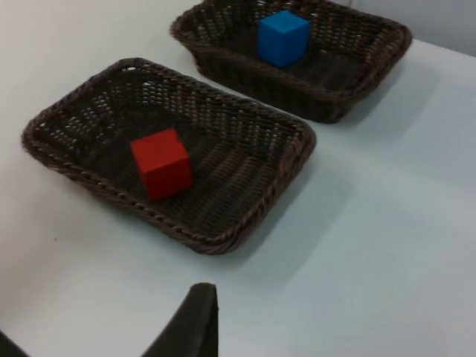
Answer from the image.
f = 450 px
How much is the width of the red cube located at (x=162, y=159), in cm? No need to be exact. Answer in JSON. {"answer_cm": 5}
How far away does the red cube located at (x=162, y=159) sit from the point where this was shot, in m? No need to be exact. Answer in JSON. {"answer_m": 0.47}
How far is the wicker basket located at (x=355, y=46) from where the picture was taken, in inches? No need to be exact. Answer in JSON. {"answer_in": 26}
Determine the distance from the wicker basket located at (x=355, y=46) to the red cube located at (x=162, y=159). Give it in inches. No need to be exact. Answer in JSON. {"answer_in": 14}
